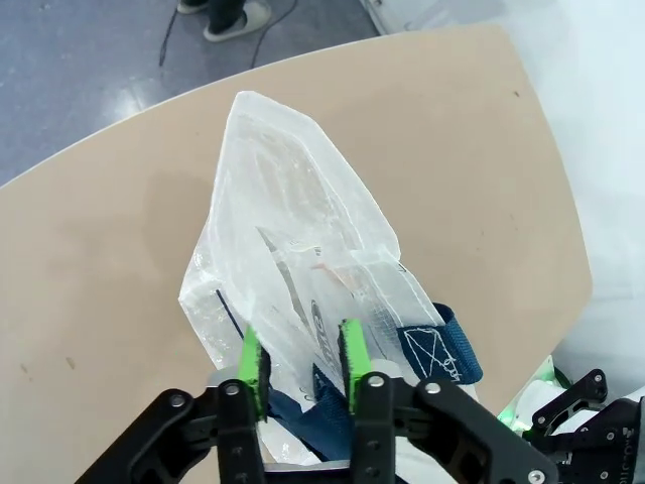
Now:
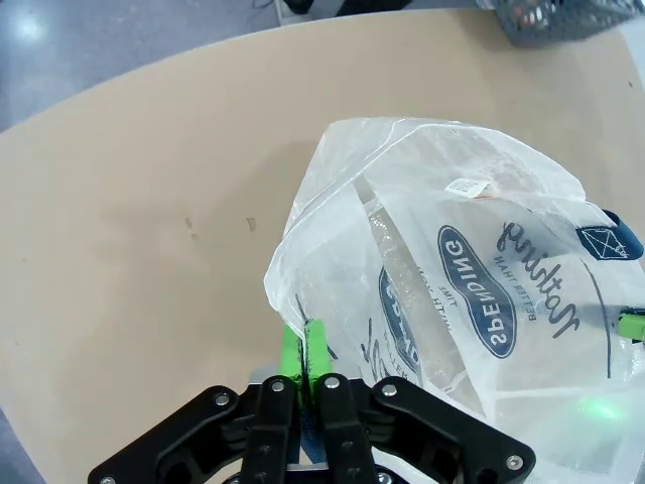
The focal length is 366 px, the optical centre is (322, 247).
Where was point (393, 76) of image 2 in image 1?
[184, 178]
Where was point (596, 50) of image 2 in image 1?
[465, 64]
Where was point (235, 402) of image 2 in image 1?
on the gripper
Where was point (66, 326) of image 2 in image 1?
out of view
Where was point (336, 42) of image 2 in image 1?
[119, 154]
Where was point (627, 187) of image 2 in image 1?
[509, 217]
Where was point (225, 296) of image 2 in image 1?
[70, 429]
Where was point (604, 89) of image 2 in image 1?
[475, 110]
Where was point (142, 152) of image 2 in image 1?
out of view
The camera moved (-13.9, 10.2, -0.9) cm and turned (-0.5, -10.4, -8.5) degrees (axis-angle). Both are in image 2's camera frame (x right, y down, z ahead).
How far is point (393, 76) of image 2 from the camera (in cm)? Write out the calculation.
Same point in image 1: (184, 178)
Lens distortion: too large to triangulate
Depth ≈ 36.5 cm
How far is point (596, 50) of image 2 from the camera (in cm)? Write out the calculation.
Same point in image 1: (465, 64)
Lens distortion: too large to triangulate
Depth ≈ 44.5 cm
